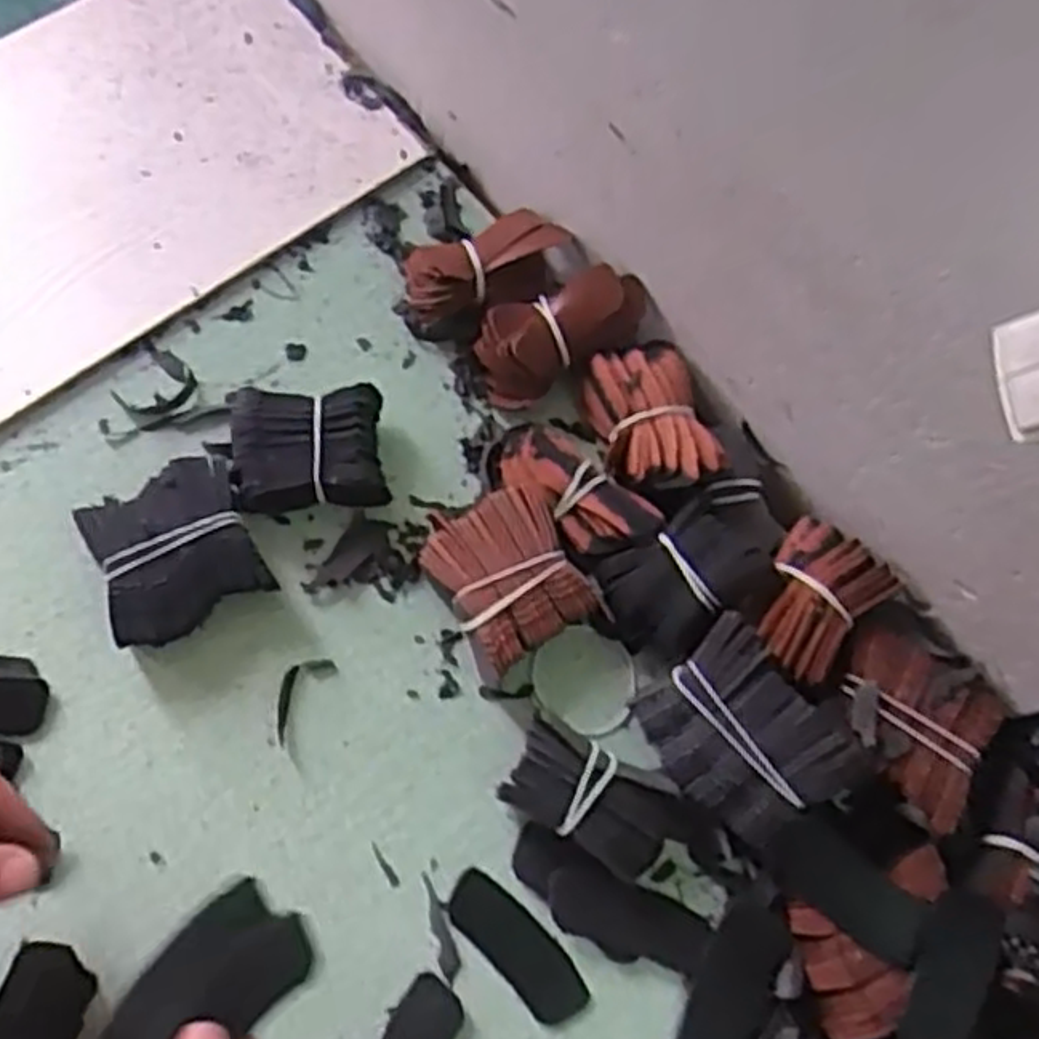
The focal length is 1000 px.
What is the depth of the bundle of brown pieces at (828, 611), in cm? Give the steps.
Opposite edges: (859, 542), (769, 652)
Actual span: about 6.6 cm
Span in the image = sqrt((859 - 769)^2 + (652 - 542)^2) = 142 px
Depth = focal length * actual span / span in the image = 1000 * 6.6 / 142 = 46.5 cm
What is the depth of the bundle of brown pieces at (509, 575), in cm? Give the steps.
Opposite edges: (464, 509), (542, 644)
Actual span: about 7.7 cm
Span in the image = sqrt((542 - 464)^2 + (644 - 509)^2) = 156 px
Depth = focal length * actual span / span in the image = 1000 * 7.7 / 156 = 49.4 cm
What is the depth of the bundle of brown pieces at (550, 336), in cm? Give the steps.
Opposite edges: (478, 369), (648, 298)
Actual span: about 9.6 cm
Span in the image = sqrt((648 - 478)^2 + (369 - 298)^2) = 184 px
Depth = focal length * actual span / span in the image = 1000 * 9.6 / 184 = 52.2 cm
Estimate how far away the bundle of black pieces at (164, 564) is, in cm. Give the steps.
Opposite edges: (111, 634), (269, 567)
Actual span: about 8.2 cm
Span in the image = sqrt((269 - 111)^2 + (634 - 567)^2) = 172 px
Depth = focal length * actual span / span in the image = 1000 * 8.2 / 172 = 47.7 cm
